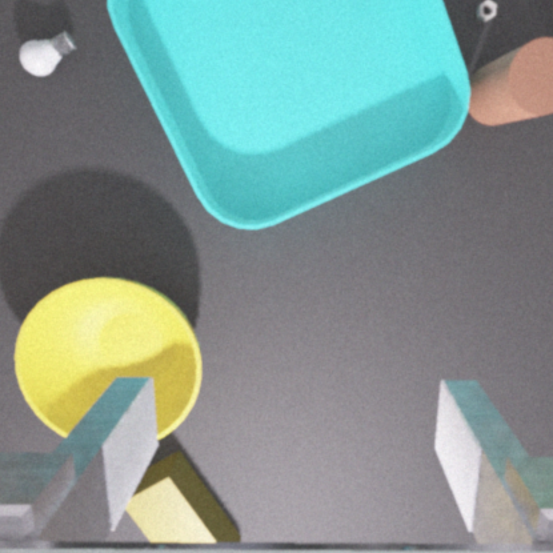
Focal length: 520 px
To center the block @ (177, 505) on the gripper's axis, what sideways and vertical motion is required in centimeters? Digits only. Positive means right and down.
(-11.6, +24.3)
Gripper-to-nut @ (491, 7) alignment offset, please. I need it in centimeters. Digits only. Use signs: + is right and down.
(+14.7, -17.1)
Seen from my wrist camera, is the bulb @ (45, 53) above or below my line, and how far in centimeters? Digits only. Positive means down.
-13.1
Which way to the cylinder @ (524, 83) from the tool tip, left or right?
right
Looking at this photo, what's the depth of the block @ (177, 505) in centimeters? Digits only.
46.0
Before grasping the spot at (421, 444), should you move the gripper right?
yes
